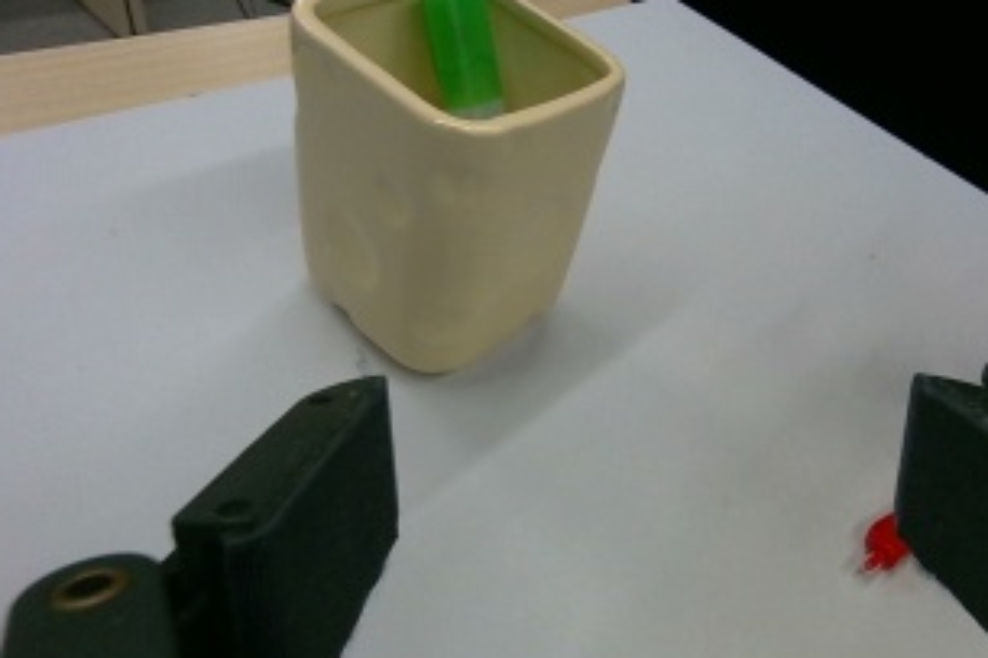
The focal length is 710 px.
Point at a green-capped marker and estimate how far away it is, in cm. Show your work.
Pixel: (471, 66)
Opposite edges: (431, 52), (495, 42)
Apparent size = √((495 - 431)² + (52 - 42)²) = 65 px
Real size ≈ 2.2 cm
Depth = focal length × real size / apparent size = 710 × 2.2 / 65 = 24.0 cm
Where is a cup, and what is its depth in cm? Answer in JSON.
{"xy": [442, 196], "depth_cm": 19.9}
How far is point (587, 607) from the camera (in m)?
0.23
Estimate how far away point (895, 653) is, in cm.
24.3
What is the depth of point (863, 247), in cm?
40.7
